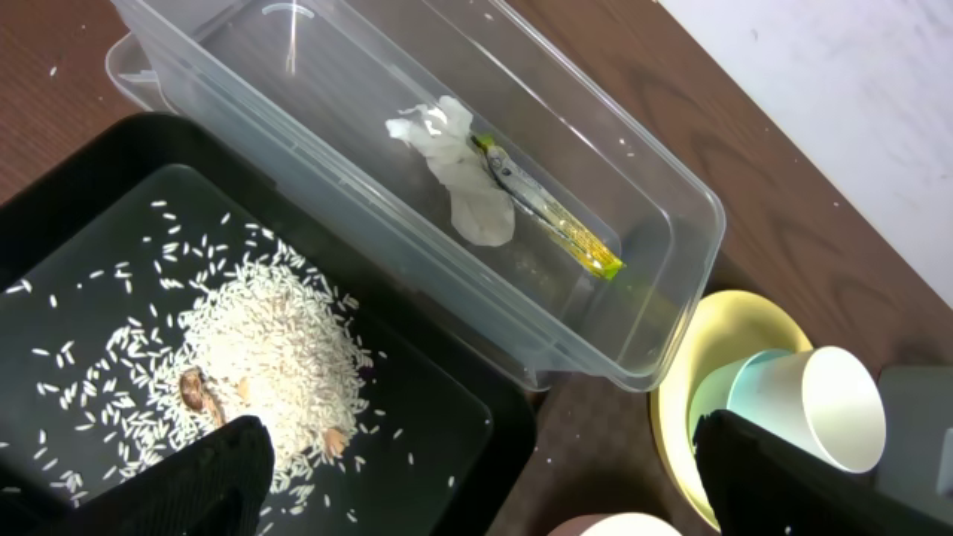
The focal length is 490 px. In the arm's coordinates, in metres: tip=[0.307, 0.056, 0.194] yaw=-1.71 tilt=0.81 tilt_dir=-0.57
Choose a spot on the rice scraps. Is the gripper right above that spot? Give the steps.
Rice scraps: pixel (270, 350)
Where the gripper would land: (335, 411)
Error right in the image ≈ -0.038 m
Error up in the image ≈ 0.032 m
Image right, in the arm's axes = (cos(yaw), sin(yaw)) = (cos(-1.71), sin(-1.71)) = (-0.139, -0.990)
Image up, in the arm's axes = (-sin(yaw), cos(yaw)) = (0.990, -0.139)
Move = error right · image right + error up · image up = -0.038 · (-0.139, -0.990) + 0.032 · (0.990, -0.139) = (0.037, 0.033) m
New position = tip + move = (0.307, 0.056) + (0.037, 0.033) = (0.344, 0.089) m
Length of the move = √(0.037² + 0.033²) = 0.050 m
Lined up (within 0.02 m)? 0.050 ≥ 0.02, so no
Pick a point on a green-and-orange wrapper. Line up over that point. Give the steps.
Green-and-orange wrapper: pixel (554, 228)
Where the gripper would land: (335, 411)
Error right in the image ≈ 0.123 m
Error up in the image ≈ 0.115 m
Image right, in the arm's axes = (cos(yaw), sin(yaw)) = (cos(-1.71), sin(-1.71)) = (-0.139, -0.990)
Image up, in the arm's axes = (-sin(yaw), cos(yaw)) = (0.990, -0.139)
Move = error right · image right + error up · image up = 0.123 · (-0.139, -0.990) + 0.115 · (0.990, -0.139) = (0.097, -0.138) m
New position = tip + move = (0.307, 0.056) + (0.097, -0.138) = (0.404, -0.082) m
Length of the move = √(0.097² + (-0.138)²) = 0.169 m
Already lined up (within 0.02 m)? 0.169 ≥ 0.02, so no
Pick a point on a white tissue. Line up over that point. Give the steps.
White tissue: pixel (454, 166)
Where the gripper would land: (335, 411)
Error right in the image ≈ 0.054 m
Error up in the image ≈ 0.146 m
Image right, in the arm's axes = (cos(yaw), sin(yaw)) = (cos(-1.71), sin(-1.71)) = (-0.139, -0.990)
Image up, in the arm's axes = (-sin(yaw), cos(yaw)) = (0.990, -0.139)
Move = error right · image right + error up · image up = 0.054 · (-0.139, -0.990) + 0.146 · (0.990, -0.139) = (0.137, -0.074) m
New position = tip + move = (0.307, 0.056) + (0.137, -0.074) = (0.444, -0.018) m
Length of the move = √(0.137² + (-0.074)²) = 0.156 m
Already lined up (within 0.02 m)? 0.156 ≥ 0.02, so no
